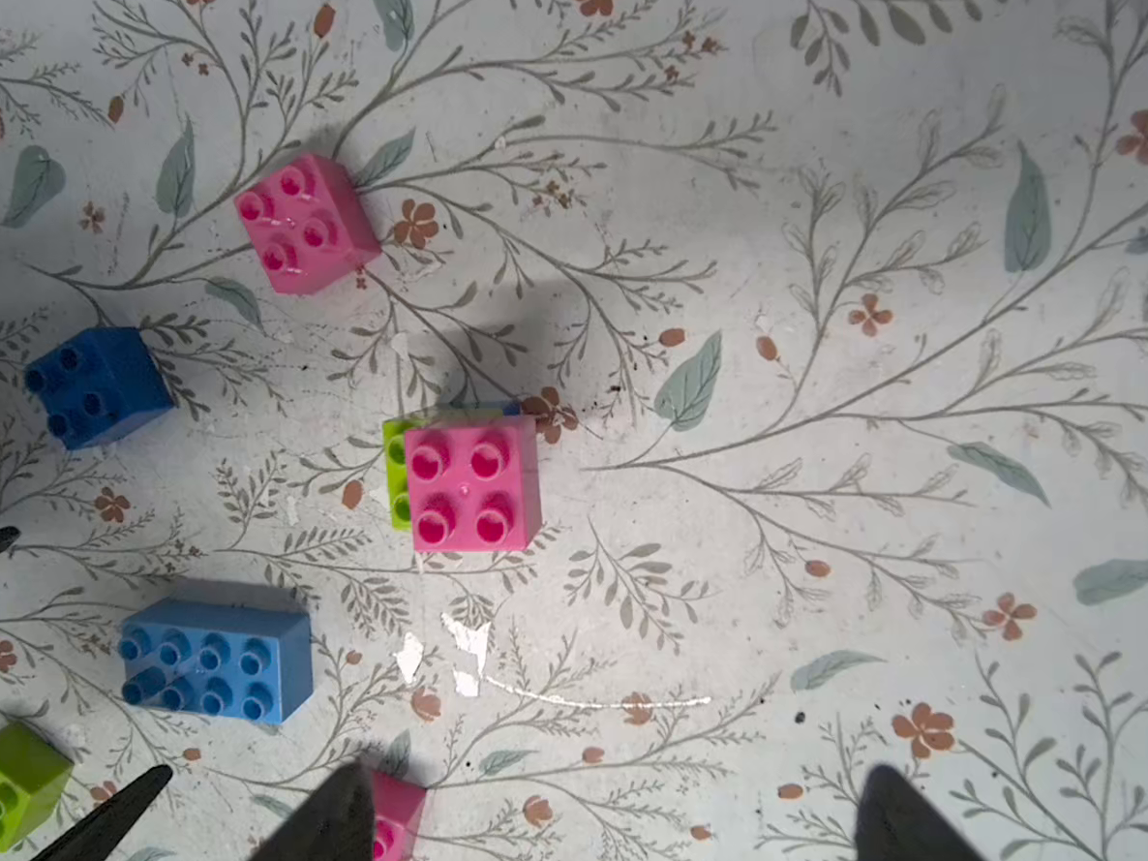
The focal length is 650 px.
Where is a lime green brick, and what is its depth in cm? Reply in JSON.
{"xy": [14, 773], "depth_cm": 26.1}
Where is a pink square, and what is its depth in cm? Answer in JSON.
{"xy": [394, 797], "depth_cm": 24.6}
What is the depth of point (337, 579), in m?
0.247
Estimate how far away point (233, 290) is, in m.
0.236
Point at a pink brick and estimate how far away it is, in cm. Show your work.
Position in the image: (304, 220)
Endpoints: (255, 249), (358, 201)
Size in pixels = sqrt((358 - 255)**2 + (249 - 201)**2) = 114 px
Actual size ~ 3.6 cm
Depth = focal length * actual size / size in pixels = 650 * 3.6 / 114 = 20.5 cm
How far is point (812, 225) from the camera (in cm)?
20.6
